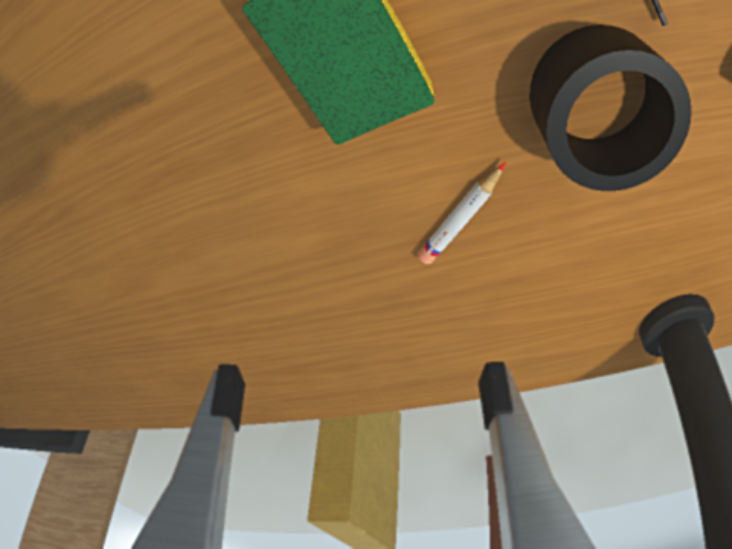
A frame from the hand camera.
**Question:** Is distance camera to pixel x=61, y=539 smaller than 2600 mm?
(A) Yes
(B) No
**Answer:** (A) Yes

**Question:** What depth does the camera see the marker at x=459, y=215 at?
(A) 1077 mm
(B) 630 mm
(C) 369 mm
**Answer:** (C) 369 mm

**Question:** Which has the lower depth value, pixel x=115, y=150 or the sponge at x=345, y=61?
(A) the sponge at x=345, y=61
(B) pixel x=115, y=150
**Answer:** (A) the sponge at x=345, y=61

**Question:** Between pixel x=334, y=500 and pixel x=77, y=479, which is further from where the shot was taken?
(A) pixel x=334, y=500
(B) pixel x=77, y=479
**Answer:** (B) pixel x=77, y=479

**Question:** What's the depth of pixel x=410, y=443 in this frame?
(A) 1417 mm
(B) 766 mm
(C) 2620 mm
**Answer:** (C) 2620 mm

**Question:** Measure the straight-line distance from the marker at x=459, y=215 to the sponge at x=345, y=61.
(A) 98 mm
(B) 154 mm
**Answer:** (B) 154 mm

